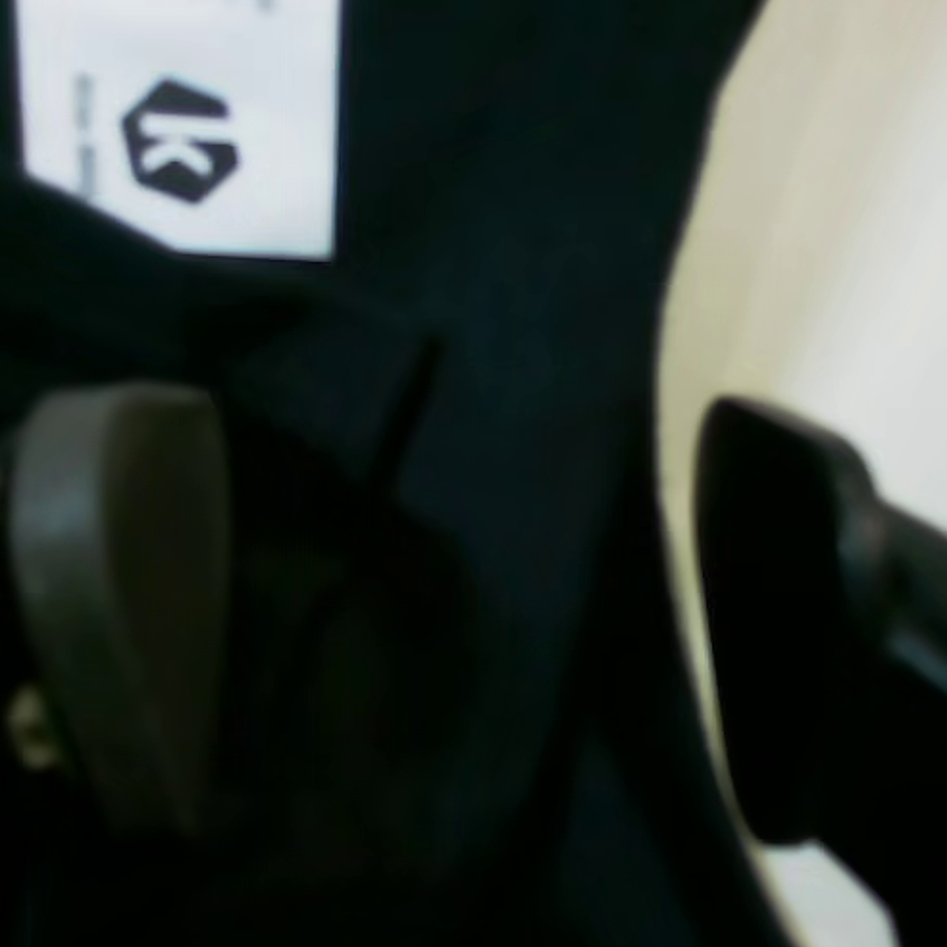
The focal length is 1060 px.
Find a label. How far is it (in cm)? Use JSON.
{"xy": [178, 68], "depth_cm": 11.1}
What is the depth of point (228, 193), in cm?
10.8
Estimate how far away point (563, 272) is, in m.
0.108
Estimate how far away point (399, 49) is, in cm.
10.5
